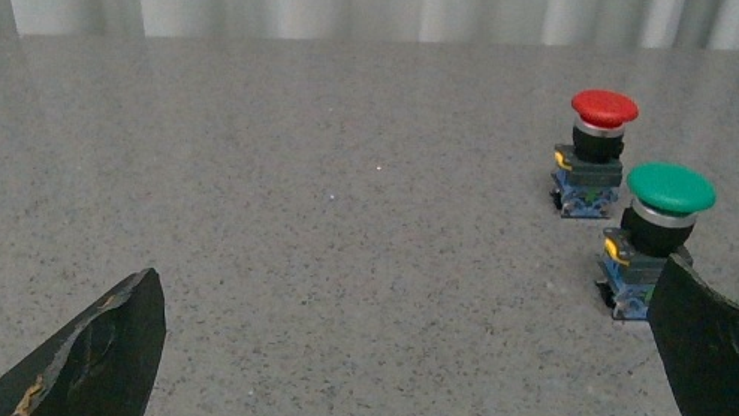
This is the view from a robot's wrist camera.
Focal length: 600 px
Query: how far do the fingers have to go forward to get to the green-capped button
Answer in metres. Round it. Return JSON.
Result: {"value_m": 0.15}
Query: How far must the arm move sideways so the gripper is aligned with the green-capped button, in metres? Round it. Return JSON. Positive means right.
Result: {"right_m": 0.14}
